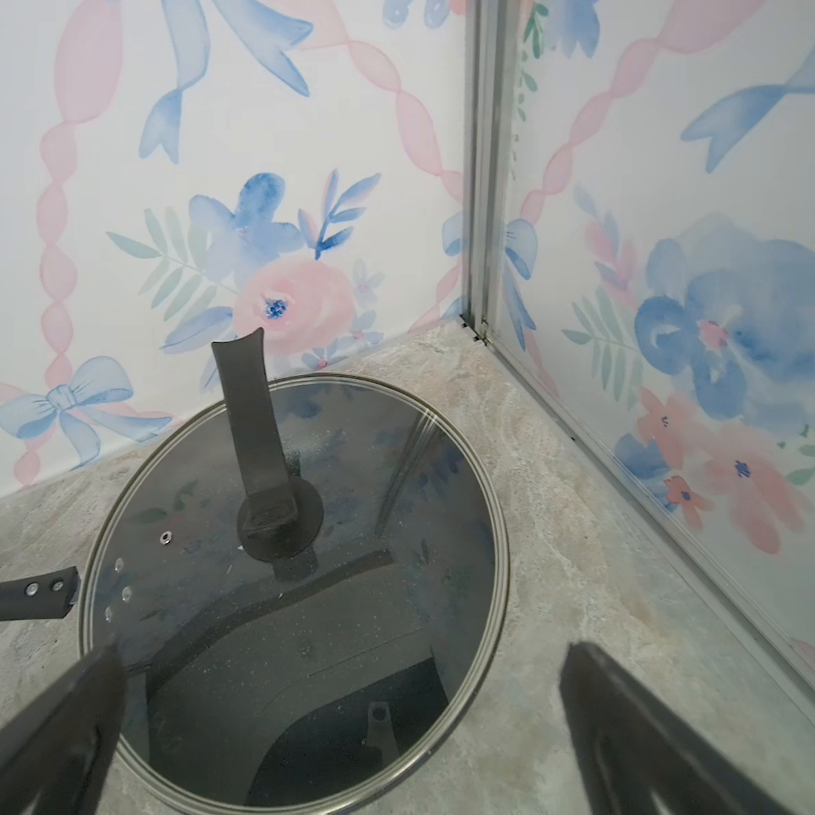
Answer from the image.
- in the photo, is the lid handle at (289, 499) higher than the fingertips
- Yes.
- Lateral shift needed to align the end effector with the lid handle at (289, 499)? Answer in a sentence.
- My estimate is 4.8 centimeters to the left.
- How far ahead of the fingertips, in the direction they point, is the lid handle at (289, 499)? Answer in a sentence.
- It's 19.7 centimeters.
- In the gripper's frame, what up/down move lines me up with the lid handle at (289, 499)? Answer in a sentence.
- Go 10.9 centimeters down.
